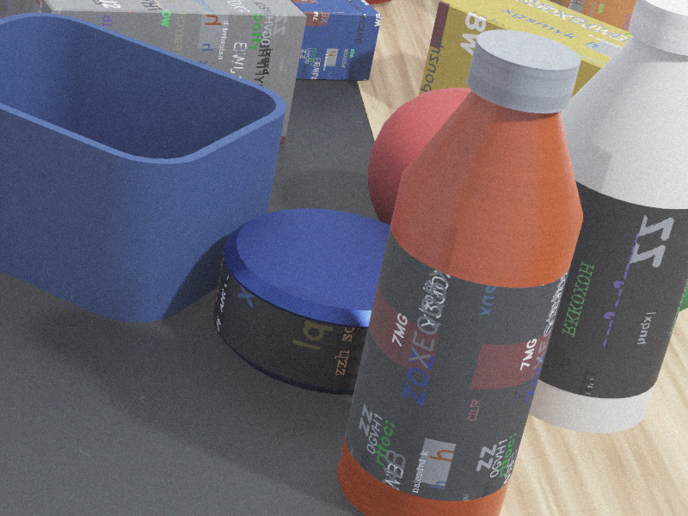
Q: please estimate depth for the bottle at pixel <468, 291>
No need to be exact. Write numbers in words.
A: four hundred thirty-one millimetres
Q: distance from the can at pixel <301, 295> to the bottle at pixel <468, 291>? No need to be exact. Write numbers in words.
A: one hundred four millimetres
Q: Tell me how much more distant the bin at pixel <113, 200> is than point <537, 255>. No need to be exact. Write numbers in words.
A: one hundred five millimetres
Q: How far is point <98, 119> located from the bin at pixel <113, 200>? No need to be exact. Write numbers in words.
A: one hundred twenty-three millimetres
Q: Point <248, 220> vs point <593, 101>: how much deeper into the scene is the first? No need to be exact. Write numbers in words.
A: eighty-six millimetres
